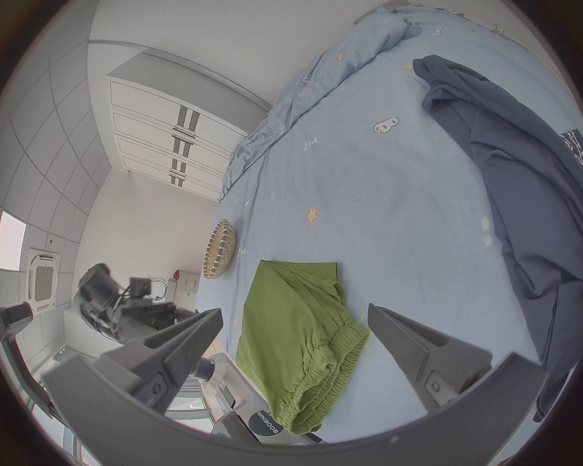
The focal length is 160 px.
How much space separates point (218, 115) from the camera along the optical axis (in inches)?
41.83

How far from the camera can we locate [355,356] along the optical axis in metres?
0.166

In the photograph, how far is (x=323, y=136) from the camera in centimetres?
38.2

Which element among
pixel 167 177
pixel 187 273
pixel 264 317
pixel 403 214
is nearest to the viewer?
pixel 403 214

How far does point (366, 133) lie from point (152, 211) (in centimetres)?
323.4

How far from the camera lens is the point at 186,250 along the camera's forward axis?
2.741 meters

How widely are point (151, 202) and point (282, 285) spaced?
311.1cm

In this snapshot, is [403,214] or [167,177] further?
[167,177]

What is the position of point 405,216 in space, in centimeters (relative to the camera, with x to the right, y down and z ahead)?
(15.3, -2.4, 18.1)

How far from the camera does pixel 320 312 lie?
20.9cm

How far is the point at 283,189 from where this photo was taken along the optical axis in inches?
18.26

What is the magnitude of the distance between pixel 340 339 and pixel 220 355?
0.544 meters

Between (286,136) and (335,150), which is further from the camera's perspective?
(286,136)

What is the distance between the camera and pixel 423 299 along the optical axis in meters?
0.137

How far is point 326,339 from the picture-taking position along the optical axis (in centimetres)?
18.0

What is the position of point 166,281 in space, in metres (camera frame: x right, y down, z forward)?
(-2.624, 1.003, 2.702)

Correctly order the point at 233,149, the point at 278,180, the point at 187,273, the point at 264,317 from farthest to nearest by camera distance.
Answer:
1. the point at 187,273
2. the point at 233,149
3. the point at 278,180
4. the point at 264,317

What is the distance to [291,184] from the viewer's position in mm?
435

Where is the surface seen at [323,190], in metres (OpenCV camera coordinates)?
(0.069, -0.093, 0.324)

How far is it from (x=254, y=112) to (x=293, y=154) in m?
1.315

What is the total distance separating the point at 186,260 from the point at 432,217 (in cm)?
356.0

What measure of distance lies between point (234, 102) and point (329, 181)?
157.0cm
